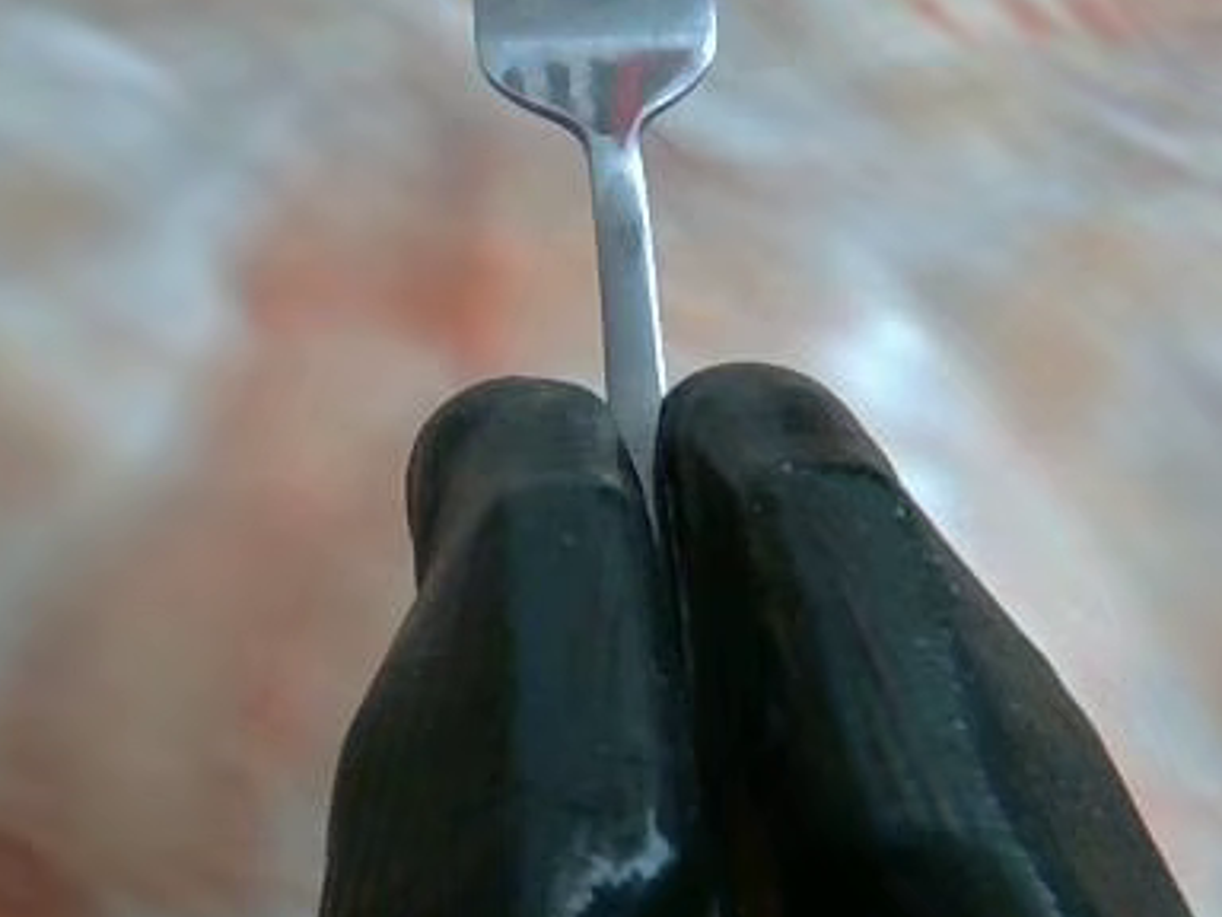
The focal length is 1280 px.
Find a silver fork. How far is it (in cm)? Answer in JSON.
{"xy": [599, 55], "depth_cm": 12.5}
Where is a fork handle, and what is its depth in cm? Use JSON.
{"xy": [625, 265], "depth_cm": 11.1}
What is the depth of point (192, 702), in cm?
14.7
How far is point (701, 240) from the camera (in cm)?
20.9
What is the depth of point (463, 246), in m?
0.202
